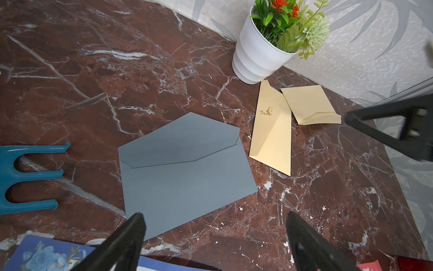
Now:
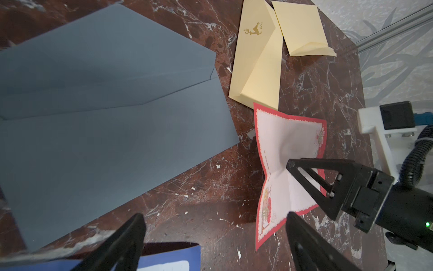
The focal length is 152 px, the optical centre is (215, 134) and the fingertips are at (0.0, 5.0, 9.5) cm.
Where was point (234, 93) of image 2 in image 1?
[253, 154]
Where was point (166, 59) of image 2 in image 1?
[209, 134]
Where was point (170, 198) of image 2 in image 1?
[206, 228]
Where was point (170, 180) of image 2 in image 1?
[207, 214]
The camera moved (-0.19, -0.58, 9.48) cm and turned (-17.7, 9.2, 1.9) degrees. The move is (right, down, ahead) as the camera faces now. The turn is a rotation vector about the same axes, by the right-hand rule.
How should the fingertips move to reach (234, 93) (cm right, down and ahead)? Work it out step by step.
Same point in image 1: (253, 154)
Lens distortion: small, but non-square pixels can throw off triangulation
Estimated depth ~ 22.2 cm
Right of the camera ~ 2.8 cm
Down from the camera ~ -5.6 cm
From the fingertips = (right, down, depth) - fingertips = (2.8, -5.6, 22.2) - (0.0, 5.0, 9.5) = (2.8, -10.6, 12.7) cm
If I closed now, would that point be between the fingertips? no
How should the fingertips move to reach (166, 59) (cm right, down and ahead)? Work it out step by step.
Same point in image 1: (209, 134)
Lens distortion: small, but non-square pixels can throw off triangulation
Estimated depth ~ 17.5 cm
Right of the camera ~ -5.7 cm
Down from the camera ~ -8.0 cm
From the fingertips = (right, down, depth) - fingertips = (-5.7, -8.0, 17.5) - (0.0, 5.0, 9.5) = (-5.7, -13.0, 8.0) cm
If I closed now, would that point be between the fingertips? no
